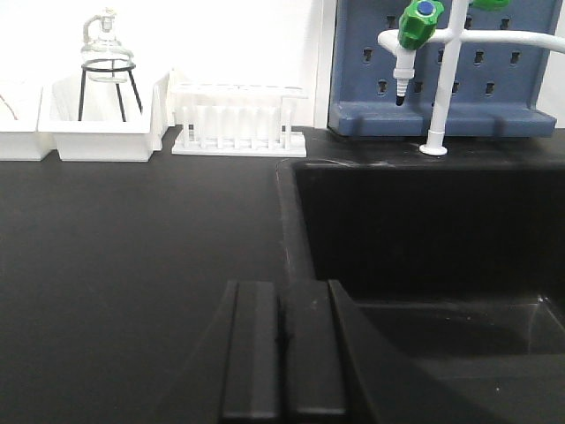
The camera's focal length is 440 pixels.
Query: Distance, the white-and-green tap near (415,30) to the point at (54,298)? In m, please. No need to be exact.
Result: 0.45
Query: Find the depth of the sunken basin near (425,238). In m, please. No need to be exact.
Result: 0.74
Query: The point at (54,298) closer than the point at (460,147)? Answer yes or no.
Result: yes
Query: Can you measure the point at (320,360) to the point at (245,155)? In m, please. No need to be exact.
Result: 0.63
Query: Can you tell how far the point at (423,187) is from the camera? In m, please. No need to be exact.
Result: 0.69
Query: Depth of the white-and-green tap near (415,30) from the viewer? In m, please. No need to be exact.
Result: 0.49
